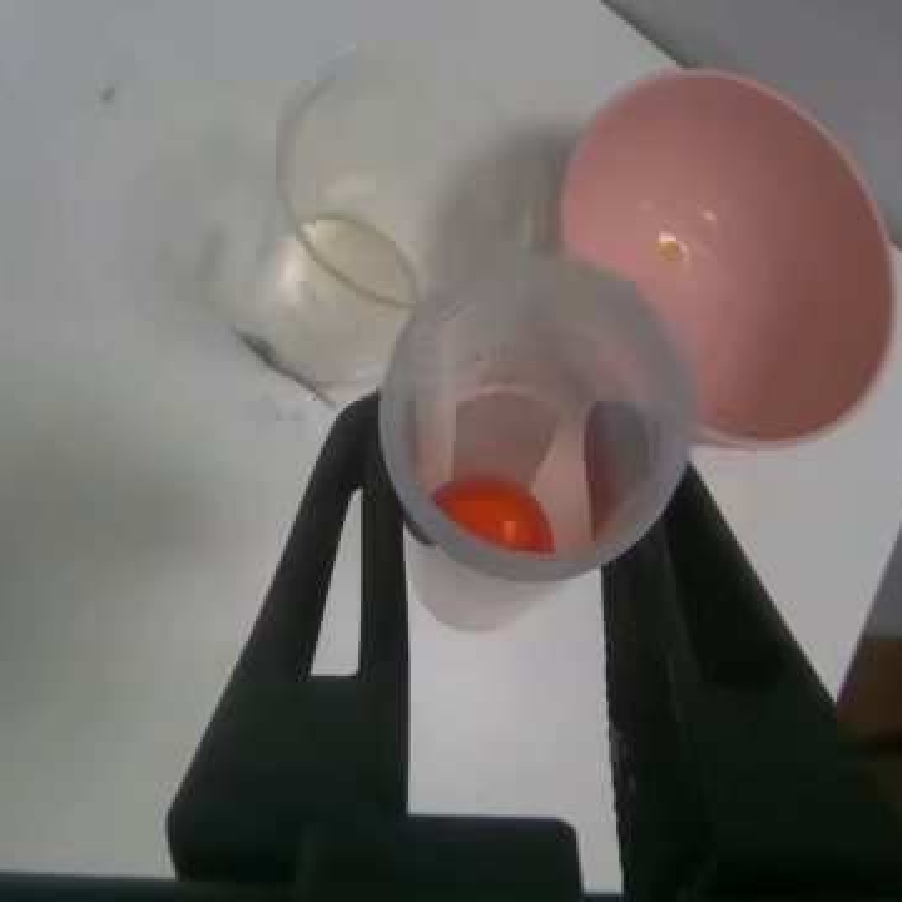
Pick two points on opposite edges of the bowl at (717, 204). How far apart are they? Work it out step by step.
Physical size ≈ 14.7 cm
Edge pixels: (628, 88), (850, 409)
Size in pixels = √((850 - 628)² + (409 - 88)²) = 390 px
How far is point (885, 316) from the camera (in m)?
0.318
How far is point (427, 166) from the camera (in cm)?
35.1
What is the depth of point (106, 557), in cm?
28.6
